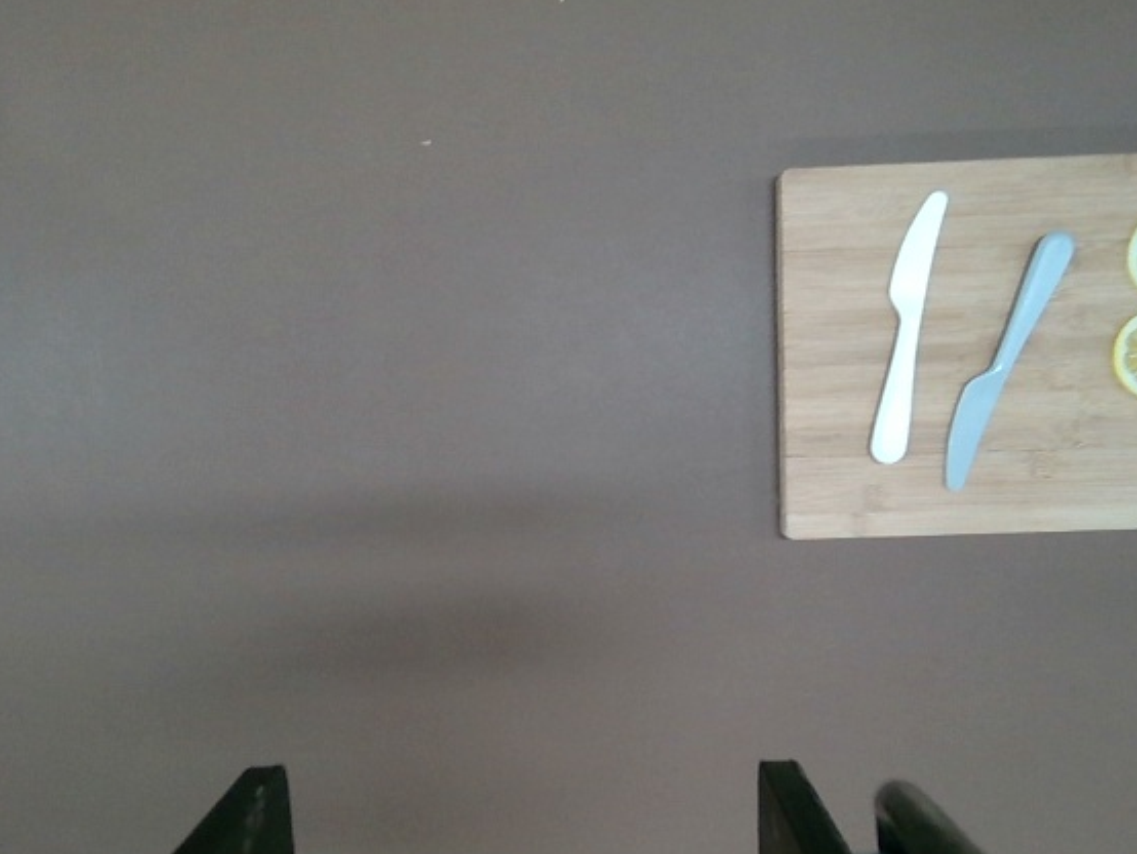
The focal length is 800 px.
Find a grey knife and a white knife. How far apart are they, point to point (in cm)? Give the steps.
Grey knife: at (1051, 257), depth ≈ 49.3 cm
White knife: at (914, 257), depth ≈ 49.6 cm
Offset in the image plane ≈ 8.5 cm
Depth offset = 49.6 - 49.3 = 0.3 cm
Total distance = sqrt(offset in the image plane^2 + depth offset^2) = sqrt(8.5^2 + 0.3^2) = 8.5 cm
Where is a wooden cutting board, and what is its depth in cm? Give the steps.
Location: (1078, 456)
Opposite edges: (999, 161), (1010, 530)
Size in the image = sqrt((1010 - 999)^2 + (530 - 161)^2) = 369 px
Actual size ≈ 23.4 cm
Distance = focal length * actual size / size in the image = 800 * 23.4 / 369 = 50.7 cm
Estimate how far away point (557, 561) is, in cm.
54.0
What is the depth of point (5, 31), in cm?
51.9
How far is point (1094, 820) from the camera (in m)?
0.54
